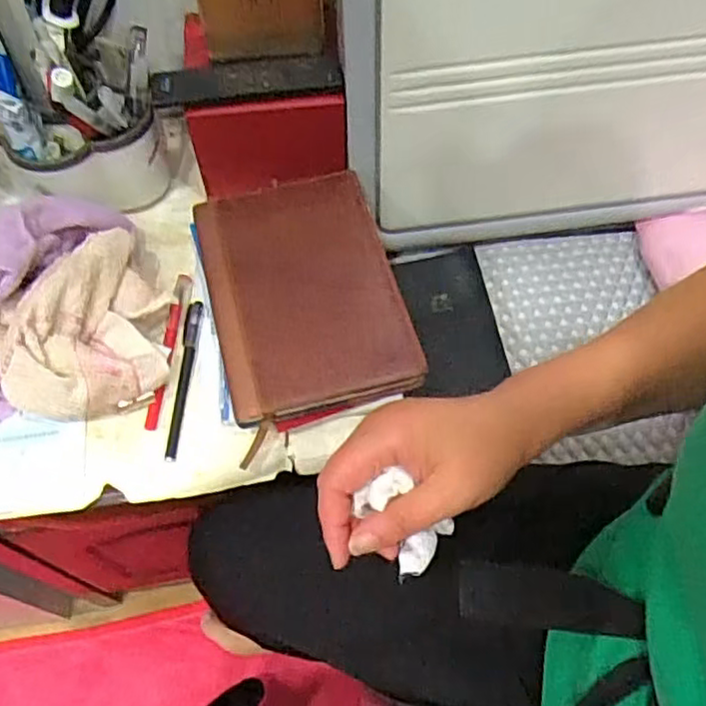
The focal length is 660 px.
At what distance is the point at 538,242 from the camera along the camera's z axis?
2.352 ft

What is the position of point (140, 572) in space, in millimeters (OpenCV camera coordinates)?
(-273, 281, 828)

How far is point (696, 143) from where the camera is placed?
641 mm

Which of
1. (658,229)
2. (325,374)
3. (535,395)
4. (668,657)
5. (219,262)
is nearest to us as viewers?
(668,657)

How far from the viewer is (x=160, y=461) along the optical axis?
0.50 meters

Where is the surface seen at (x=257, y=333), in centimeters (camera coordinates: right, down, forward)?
(-7.4, -1.5, 50.6)

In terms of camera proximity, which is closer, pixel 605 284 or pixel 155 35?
pixel 155 35

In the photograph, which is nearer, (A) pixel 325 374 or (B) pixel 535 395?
(B) pixel 535 395

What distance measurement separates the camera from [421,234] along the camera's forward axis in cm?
67.8

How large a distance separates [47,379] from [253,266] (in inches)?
6.96

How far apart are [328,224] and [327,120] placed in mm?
86

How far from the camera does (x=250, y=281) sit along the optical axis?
1.720ft

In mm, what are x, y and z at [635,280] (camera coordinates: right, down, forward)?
(296, -76, 697)

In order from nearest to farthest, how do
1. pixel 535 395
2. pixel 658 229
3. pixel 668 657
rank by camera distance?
pixel 668 657 < pixel 535 395 < pixel 658 229

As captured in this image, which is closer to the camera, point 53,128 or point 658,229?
point 53,128

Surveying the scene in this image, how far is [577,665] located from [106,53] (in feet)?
1.98

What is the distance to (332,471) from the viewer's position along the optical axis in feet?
1.17

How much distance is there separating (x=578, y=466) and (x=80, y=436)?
393 mm

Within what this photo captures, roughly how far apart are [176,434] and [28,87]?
31.3cm

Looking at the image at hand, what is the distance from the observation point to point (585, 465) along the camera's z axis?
52.3 cm

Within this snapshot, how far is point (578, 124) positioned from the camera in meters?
0.60

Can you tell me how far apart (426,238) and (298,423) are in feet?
0.91

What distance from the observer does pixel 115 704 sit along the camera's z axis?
3.045 feet
